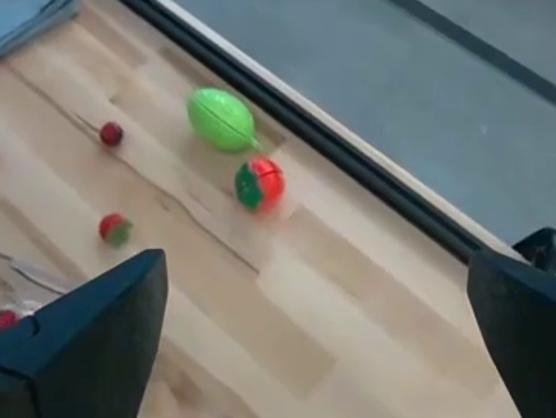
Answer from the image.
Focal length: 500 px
In the camera's image, would moving the small strawberry at (x=114, y=225) straight to the right head it toward the green fruit at (x=220, y=117)? Return JSON. Answer: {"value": "yes"}
If the small strawberry at (x=114, y=225) gets towed away from the middle of the image, which side goes last, right or left? Return JSON. Answer: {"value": "right"}
Which word, left or right, makes 'the green fruit at (x=220, y=117) is not to the ___ of the gripper' true from the camera's view? Return JSON. Answer: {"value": "right"}
